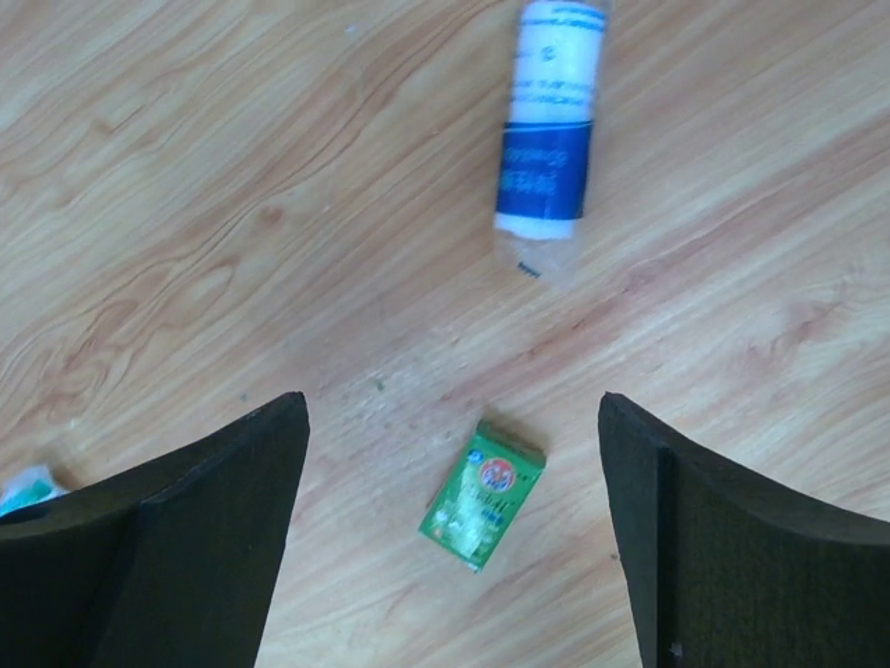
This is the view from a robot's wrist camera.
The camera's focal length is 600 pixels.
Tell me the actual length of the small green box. 2.3 inches
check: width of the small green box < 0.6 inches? No
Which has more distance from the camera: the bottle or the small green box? The small green box
